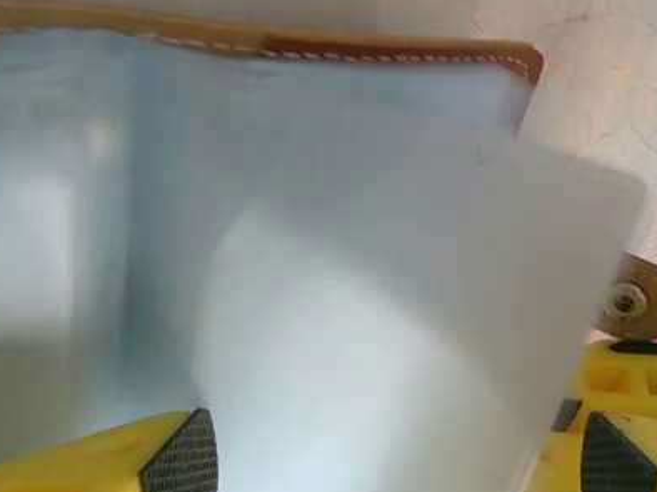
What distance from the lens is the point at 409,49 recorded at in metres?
0.12

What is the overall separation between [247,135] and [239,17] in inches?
0.72

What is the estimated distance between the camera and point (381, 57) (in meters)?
0.11

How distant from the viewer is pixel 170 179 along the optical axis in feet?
0.29

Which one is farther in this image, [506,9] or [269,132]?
[506,9]

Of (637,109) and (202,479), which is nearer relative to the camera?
(202,479)

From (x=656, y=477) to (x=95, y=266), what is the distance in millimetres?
73

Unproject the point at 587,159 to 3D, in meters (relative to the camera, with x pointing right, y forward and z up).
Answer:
(0.092, 0.223, 0.031)

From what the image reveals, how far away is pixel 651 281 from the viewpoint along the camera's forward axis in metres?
0.14

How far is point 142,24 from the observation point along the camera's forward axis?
0.269ft

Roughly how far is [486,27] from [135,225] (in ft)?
0.29

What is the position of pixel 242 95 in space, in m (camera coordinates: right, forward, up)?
(-0.011, 0.085, 0.019)

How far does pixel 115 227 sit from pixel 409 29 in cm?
6.5

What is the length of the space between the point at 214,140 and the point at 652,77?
204mm

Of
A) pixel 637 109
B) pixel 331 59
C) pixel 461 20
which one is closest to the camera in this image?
pixel 331 59

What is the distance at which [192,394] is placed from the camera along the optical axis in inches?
4.23

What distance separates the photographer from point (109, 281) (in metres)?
0.09

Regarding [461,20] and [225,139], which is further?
[461,20]

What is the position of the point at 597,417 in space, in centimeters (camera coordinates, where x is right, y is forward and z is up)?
(3.6, 8.6, -2.3)

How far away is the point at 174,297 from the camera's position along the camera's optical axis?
0.10m

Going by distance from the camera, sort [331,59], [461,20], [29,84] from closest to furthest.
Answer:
[29,84] < [331,59] < [461,20]

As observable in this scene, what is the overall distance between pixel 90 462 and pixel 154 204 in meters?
0.03

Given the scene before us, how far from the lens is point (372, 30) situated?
11.3 cm
